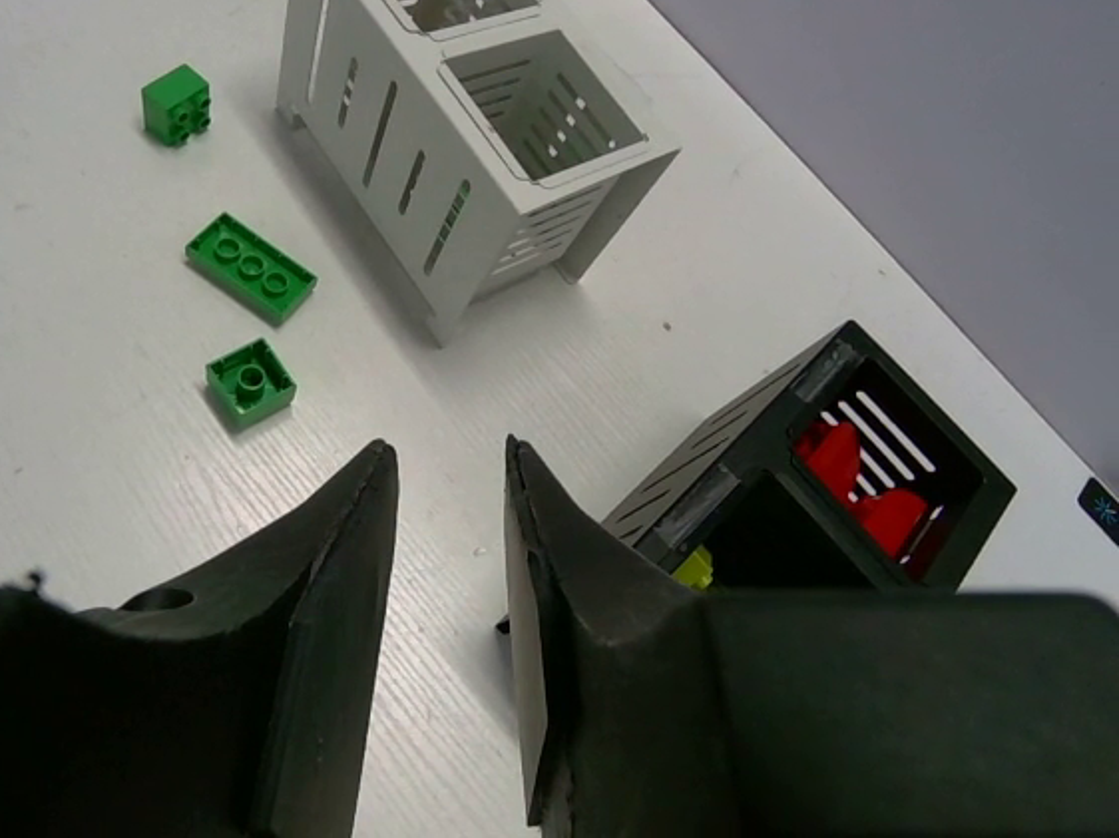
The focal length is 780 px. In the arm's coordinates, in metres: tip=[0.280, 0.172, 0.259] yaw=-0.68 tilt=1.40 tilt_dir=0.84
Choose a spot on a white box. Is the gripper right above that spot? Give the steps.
White box: at (367, 122)
Going straight down, the gripper lands at: (305, 653)
Error right in the image ≈ -0.008 m (measured in the arm's xy plane; from this camera angle, the point appears right of the landing spot)
Error up in the image ≈ 0.248 m
Image right, in the arm's axes = (cos(yaw), sin(yaw)) = (cos(-0.68), sin(-0.68)) = (0.778, -0.629)
Image up, in the arm's axes = (-sin(yaw), cos(yaw)) = (0.629, 0.778)
Move = error right × image right + error up × image up = -0.008 × (0.778, -0.629) + 0.248 × (0.629, 0.778) = (0.150, 0.198) m
Target = tip + move = (0.280, 0.172) + (0.150, 0.198) = (0.430, 0.370) m
Length of the move = √(0.150² + 0.198²) = 0.248 m
Lined up (within 0.02 m)? 0.248 ≥ 0.02, so no
